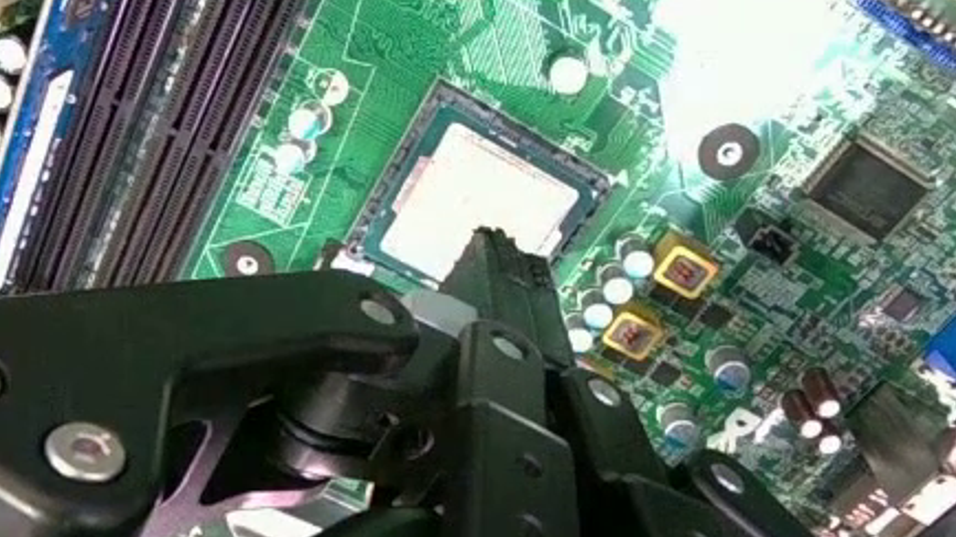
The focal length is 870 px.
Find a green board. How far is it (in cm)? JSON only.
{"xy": [697, 31], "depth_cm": 16.7}
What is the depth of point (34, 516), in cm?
6.4
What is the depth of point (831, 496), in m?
0.223
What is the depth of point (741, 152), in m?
0.179
